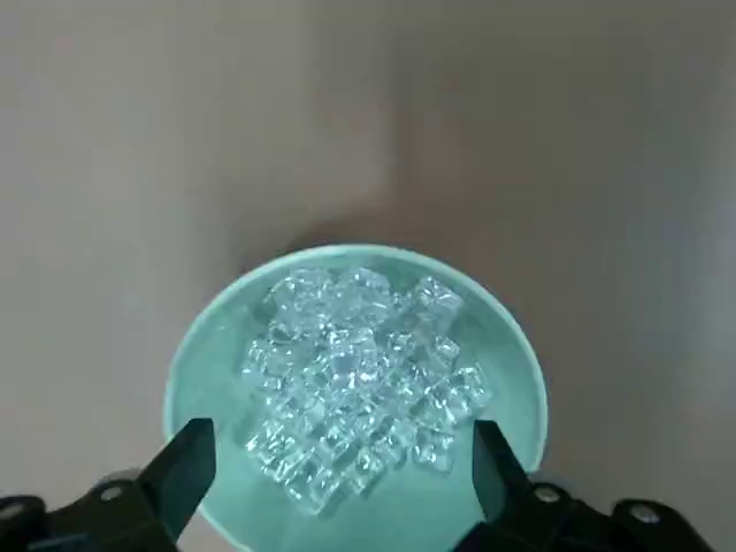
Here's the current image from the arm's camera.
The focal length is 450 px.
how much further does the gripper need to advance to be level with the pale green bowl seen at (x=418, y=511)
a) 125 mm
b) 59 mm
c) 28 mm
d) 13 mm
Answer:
c) 28 mm
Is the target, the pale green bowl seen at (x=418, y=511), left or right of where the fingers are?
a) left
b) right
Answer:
b) right
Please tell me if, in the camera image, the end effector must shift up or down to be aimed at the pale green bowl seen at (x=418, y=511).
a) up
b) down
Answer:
b) down
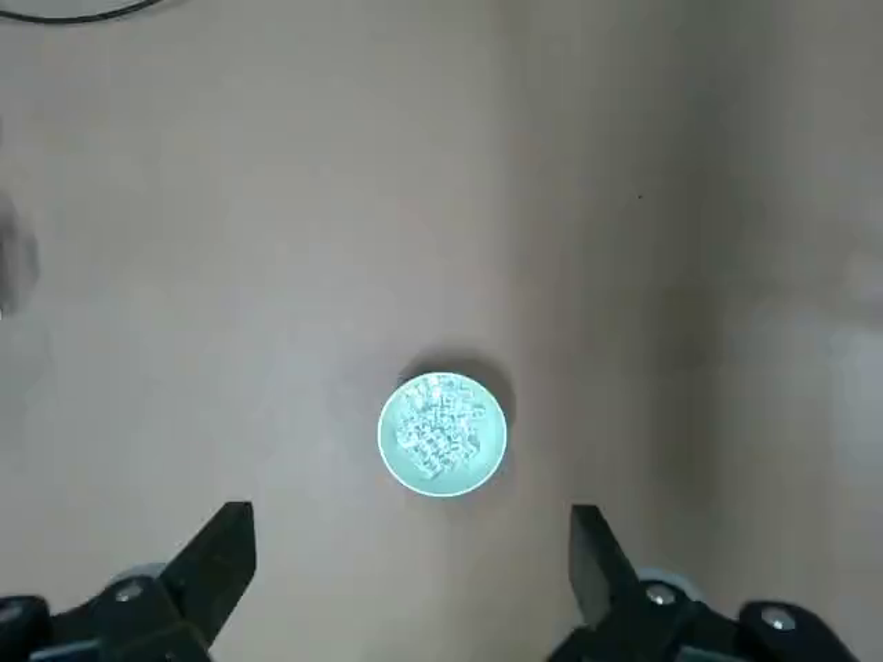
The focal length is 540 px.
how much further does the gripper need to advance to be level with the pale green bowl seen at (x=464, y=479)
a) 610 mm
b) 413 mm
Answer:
b) 413 mm
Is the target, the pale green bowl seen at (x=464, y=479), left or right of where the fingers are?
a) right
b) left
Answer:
a) right
